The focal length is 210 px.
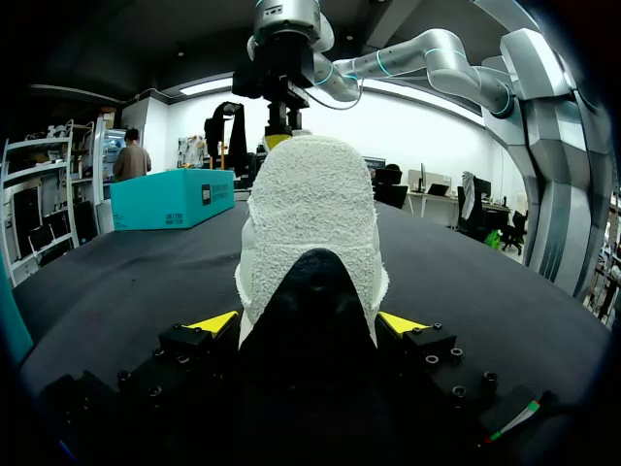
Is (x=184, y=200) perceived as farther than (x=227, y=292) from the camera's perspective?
Yes

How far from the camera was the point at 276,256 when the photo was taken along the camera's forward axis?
0.281 feet

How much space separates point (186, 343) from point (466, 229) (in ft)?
9.812

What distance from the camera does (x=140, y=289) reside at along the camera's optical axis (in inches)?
6.35

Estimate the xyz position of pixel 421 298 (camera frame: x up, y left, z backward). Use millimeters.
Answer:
(-58, -108, -170)

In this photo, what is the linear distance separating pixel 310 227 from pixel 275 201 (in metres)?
0.020

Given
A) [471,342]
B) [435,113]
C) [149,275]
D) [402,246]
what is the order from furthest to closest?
[435,113]
[402,246]
[149,275]
[471,342]

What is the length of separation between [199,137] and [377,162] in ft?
9.927

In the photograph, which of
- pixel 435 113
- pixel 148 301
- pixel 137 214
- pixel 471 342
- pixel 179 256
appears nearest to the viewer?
pixel 471 342

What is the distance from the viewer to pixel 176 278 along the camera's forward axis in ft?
0.648

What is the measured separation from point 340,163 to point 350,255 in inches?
1.64

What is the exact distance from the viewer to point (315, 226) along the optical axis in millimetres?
86

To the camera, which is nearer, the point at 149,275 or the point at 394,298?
the point at 394,298

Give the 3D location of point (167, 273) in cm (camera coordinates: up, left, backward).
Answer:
(-4.3, 17.3, -20.5)

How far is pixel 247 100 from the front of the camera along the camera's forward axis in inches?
106.38

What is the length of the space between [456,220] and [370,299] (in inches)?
172.11

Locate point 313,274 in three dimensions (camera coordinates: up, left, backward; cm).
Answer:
(-1.4, -0.2, -7.7)

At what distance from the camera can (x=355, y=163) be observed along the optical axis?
89 mm

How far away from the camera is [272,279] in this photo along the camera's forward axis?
3.31 inches

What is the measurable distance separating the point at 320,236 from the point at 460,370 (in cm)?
7.6

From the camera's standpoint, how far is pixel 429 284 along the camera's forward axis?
0.194 meters

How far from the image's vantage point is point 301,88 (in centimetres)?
22.5

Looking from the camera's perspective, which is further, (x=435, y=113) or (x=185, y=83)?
(x=435, y=113)
